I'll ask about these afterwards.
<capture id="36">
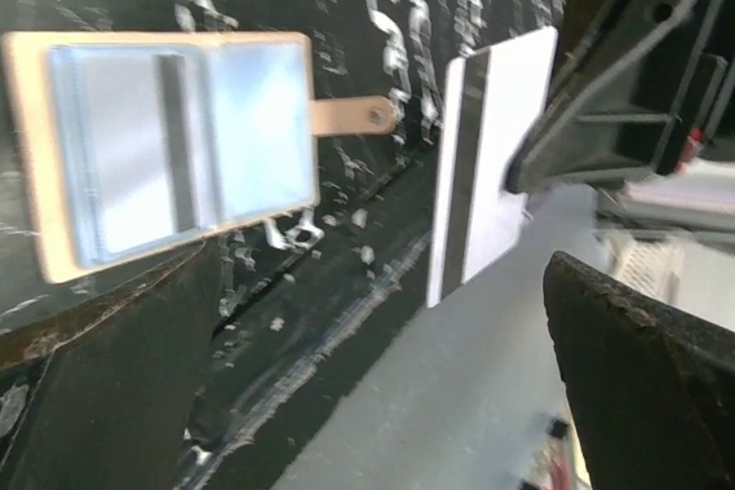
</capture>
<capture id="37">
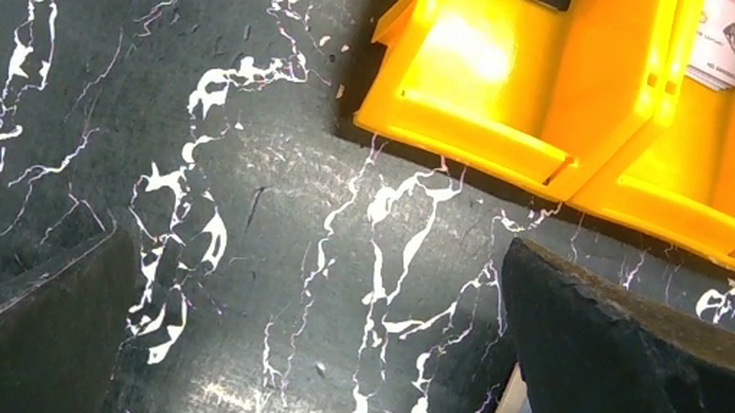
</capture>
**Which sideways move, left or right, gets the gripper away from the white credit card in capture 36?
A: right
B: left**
B

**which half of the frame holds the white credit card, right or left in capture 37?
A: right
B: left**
A

